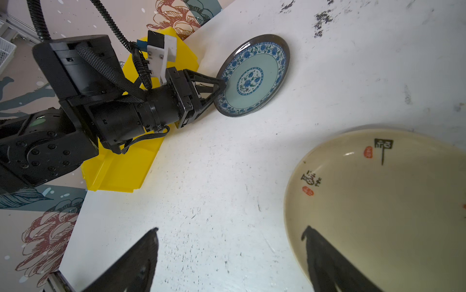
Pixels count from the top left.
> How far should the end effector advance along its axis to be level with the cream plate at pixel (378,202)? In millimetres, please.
about 51 mm
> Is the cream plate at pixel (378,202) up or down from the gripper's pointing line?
down
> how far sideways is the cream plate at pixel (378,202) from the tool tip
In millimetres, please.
right by 134 mm
